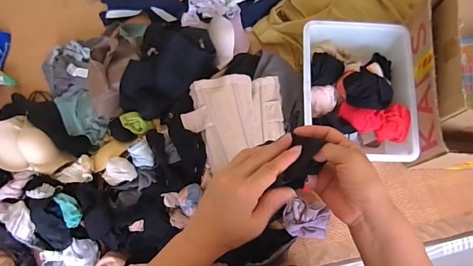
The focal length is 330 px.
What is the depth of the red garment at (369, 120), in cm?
83.4
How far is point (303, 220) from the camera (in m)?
0.83
